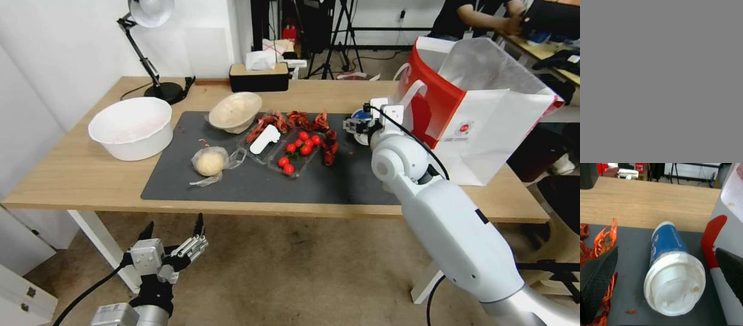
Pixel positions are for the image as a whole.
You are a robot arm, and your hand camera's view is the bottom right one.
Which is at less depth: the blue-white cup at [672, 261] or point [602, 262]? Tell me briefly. Looks like point [602, 262].
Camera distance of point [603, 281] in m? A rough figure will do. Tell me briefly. 0.09 metres.
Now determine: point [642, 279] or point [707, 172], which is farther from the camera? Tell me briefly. Point [707, 172], by depth.
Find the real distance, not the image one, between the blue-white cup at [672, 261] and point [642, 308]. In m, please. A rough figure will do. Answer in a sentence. That's roughly 0.10 metres.
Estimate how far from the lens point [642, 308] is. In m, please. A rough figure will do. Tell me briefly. Maybe 0.20 metres.
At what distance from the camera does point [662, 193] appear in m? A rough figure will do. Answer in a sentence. It's about 0.45 metres away.
